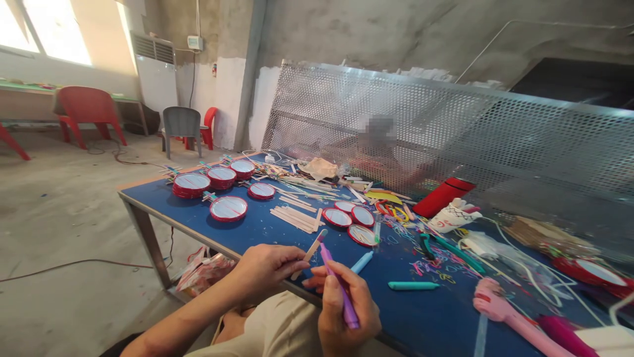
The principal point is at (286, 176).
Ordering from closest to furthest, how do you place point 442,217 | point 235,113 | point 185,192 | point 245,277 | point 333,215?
1. point 245,277
2. point 185,192
3. point 333,215
4. point 442,217
5. point 235,113

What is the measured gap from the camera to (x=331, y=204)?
0.470 meters

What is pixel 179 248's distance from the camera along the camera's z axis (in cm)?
106.8

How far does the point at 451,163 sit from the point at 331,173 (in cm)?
128.4

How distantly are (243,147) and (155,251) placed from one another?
244.5cm

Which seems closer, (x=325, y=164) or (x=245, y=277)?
(x=245, y=277)

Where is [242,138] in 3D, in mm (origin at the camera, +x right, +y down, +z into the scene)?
(-732, -845, 2633)

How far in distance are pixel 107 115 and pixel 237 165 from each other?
2238mm

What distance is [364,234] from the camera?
0.375m

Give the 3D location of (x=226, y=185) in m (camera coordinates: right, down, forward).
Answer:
(-0.158, 0.030, 0.417)

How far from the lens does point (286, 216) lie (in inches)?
14.67

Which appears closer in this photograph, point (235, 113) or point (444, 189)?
point (444, 189)

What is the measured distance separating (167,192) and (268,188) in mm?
241

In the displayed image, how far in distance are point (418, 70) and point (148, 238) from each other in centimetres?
236.4

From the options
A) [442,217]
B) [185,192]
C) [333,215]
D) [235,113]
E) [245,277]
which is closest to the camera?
[245,277]

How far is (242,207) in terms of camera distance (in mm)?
327

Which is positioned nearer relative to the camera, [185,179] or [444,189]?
[185,179]

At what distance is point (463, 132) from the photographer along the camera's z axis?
4.042 ft

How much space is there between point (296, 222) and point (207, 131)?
102.18 inches

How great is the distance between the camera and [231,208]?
322 millimetres

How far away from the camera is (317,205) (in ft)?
1.494

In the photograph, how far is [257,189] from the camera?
16.66 inches

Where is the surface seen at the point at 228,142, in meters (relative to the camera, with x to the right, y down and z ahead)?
(-0.999, -0.797, 2.716)
